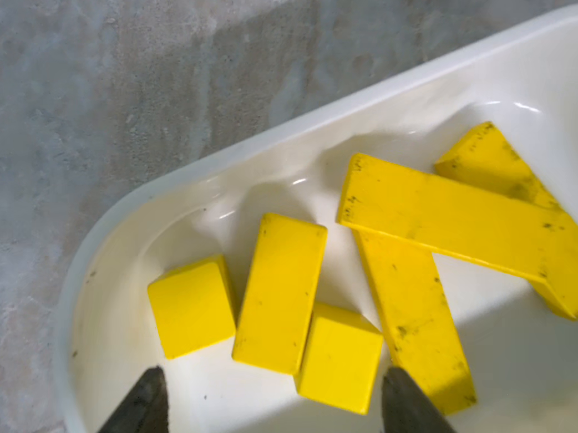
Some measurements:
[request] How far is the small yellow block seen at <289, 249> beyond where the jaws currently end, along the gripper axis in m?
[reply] 0.063 m.
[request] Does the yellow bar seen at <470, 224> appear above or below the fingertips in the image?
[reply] Above.
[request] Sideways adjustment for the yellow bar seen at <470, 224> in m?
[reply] Right by 0.083 m.
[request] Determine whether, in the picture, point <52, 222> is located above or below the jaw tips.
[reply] Above.
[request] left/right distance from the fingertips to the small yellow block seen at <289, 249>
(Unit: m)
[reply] Right by 0.007 m.
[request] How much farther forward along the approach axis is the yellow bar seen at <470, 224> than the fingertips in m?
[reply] 0.069 m.
